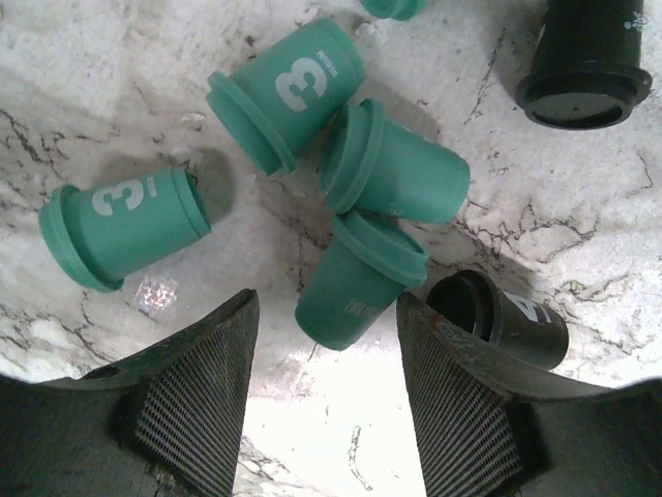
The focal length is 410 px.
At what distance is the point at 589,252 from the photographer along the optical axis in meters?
0.157

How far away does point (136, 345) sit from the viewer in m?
0.156

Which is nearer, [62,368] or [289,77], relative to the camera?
[289,77]

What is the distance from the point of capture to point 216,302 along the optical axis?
15.4 centimetres

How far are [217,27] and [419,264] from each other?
0.338 ft

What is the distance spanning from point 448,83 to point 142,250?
11.6cm

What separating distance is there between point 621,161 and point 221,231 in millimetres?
151

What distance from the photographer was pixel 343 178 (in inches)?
4.51

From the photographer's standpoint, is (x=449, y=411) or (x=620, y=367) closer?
(x=449, y=411)

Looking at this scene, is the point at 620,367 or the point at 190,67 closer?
the point at 190,67

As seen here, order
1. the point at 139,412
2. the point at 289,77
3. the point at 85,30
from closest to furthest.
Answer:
the point at 139,412 < the point at 289,77 < the point at 85,30

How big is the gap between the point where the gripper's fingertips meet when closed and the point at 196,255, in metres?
0.047

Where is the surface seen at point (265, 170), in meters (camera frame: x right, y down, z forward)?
(-0.019, -0.023, 0.118)

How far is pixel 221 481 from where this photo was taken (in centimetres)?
10.3

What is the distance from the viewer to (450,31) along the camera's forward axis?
138mm

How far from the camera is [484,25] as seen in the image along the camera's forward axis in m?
0.139

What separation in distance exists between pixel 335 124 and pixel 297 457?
0.440 feet

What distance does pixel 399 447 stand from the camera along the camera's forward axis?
171 millimetres

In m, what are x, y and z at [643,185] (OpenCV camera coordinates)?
(0.119, -0.024, 0.153)

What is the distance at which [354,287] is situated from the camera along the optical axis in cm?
11.9

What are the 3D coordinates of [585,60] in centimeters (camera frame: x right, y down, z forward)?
(7.2, -5.4, 11.3)

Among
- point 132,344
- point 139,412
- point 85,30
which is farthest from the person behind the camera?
point 132,344

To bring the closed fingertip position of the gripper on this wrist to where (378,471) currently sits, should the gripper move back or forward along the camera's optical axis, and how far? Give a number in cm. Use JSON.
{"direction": "forward", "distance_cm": 2.3}

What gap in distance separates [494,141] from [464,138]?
0.037ft

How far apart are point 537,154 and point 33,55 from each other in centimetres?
17.9

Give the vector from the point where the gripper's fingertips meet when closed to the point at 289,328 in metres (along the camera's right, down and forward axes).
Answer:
(-0.010, 0.013, 0.008)

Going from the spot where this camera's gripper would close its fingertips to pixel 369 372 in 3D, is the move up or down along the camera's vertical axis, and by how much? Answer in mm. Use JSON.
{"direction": "down", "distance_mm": 31}
